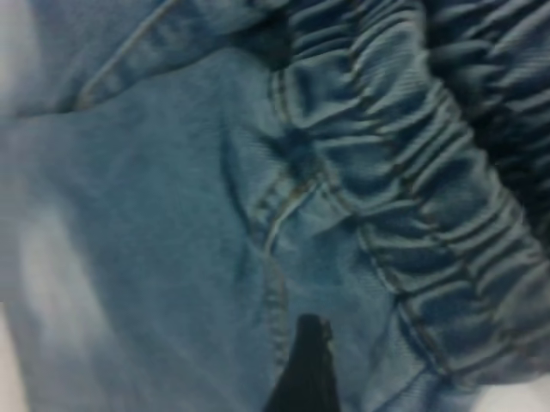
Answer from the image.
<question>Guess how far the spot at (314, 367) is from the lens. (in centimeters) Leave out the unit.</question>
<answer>9.9</answer>
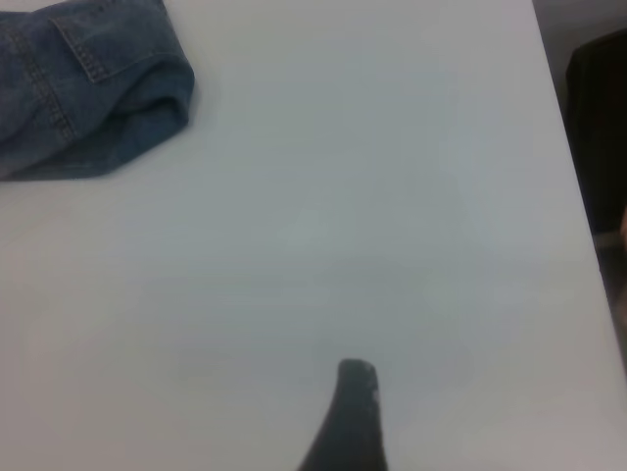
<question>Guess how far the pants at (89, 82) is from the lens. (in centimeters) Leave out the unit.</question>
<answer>54.9</answer>
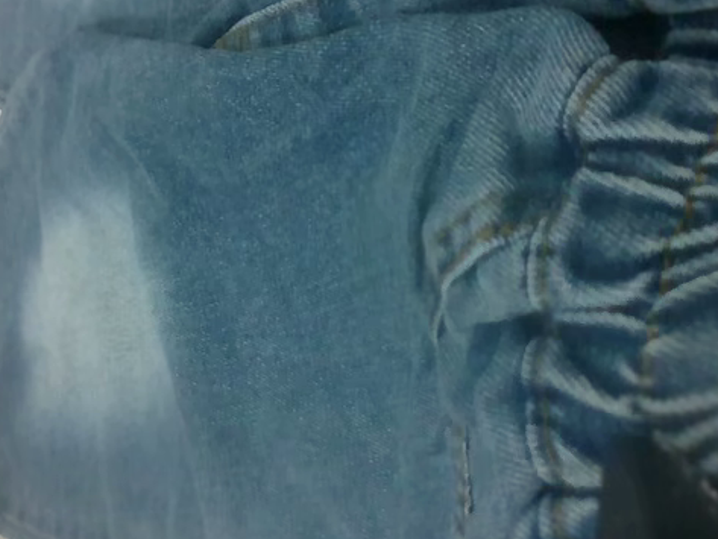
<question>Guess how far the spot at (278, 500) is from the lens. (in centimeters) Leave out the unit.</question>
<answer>28.8</answer>
